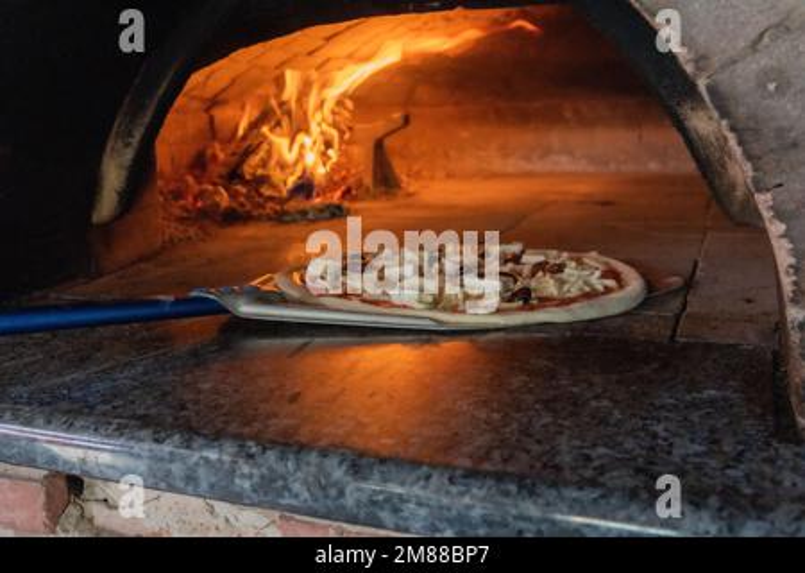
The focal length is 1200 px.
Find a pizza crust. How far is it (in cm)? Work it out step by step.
Location: (498, 317)
Endpoints: (287, 296), (644, 296)
Apparent span = 644 - 287 = 357 px
Actual span: about 30.9 cm
Depth = focal length * actual span / apparent span = 1200 * 30.9 / 357 = 103.9 cm
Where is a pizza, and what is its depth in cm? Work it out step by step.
Location: (516, 290)
Endpoints: (290, 298), (644, 287)
Apparent span = sqrt((644 - 290)^2 + (298 - 287)^2) = 354 px
Actual span: about 31.1 cm
Depth = focal length * actual span / apparent span = 1200 * 31.1 / 354 = 105.4 cm
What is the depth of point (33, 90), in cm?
107.1
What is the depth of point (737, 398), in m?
0.866
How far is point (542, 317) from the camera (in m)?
0.997
